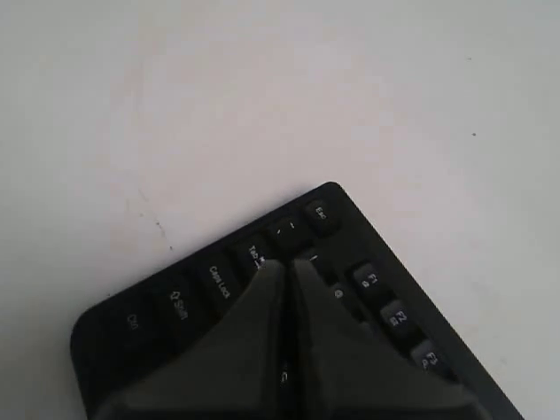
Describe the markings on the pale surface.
The pale surface is mostly plain, with a few small dark specks and faint scuff marks.
Which is farther from the spot the photo was taken from, the surface at [428, 114] or the keyboard at [175, 308]?
surface at [428, 114]
Please report the distance between the lens and the surface at [491, 271]. In millimetres, please. No need to be exact. Digits only.
227
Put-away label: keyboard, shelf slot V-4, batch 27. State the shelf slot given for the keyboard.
The keyboard goes in shelf slot V-4.
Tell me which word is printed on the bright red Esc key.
The Esc key is black, not red; it reads "Esc".
Which is at less depth: the surface at [40, 316] or the surface at [381, 162]?
surface at [40, 316]
In the actual world, the surface at [381, 162] is how far from the keyboard at [175, 308] in millimetres? No need to be exact. Digits only.
142
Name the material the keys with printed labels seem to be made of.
Plastic
